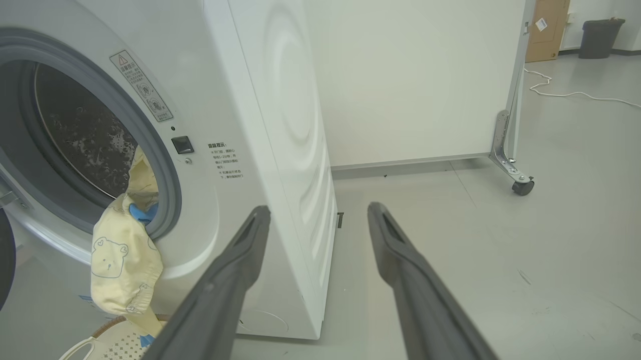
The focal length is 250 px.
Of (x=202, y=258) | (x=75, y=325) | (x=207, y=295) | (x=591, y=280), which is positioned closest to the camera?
(x=207, y=295)

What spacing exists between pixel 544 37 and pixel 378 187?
6.825 ft

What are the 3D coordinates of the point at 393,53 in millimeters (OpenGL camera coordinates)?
(224, 375, -744)

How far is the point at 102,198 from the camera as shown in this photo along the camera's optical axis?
474 millimetres

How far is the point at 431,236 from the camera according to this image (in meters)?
0.73

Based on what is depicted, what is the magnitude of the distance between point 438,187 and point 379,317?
0.55 meters

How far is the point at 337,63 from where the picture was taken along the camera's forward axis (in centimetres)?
76.8

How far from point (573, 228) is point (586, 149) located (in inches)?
21.41

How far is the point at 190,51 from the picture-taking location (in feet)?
0.75

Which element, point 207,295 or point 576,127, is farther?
point 576,127

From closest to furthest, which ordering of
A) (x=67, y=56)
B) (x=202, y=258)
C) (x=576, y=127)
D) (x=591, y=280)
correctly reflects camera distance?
(x=67, y=56), (x=202, y=258), (x=591, y=280), (x=576, y=127)

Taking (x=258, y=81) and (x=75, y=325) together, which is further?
(x=75, y=325)

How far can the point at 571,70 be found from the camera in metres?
1.72

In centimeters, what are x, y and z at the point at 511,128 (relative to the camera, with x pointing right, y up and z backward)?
(67.4, 17.1, -85.4)

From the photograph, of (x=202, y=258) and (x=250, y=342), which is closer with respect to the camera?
(x=202, y=258)

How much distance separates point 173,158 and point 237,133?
0.12m

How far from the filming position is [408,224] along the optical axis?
78.8cm

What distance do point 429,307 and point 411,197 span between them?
0.89 meters

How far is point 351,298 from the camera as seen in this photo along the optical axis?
1.989 feet

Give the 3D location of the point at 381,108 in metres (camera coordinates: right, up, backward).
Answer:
(0.210, 0.233, -0.838)

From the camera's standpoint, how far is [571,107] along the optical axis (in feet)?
4.27

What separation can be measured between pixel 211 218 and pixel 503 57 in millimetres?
917

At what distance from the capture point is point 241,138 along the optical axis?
271 mm
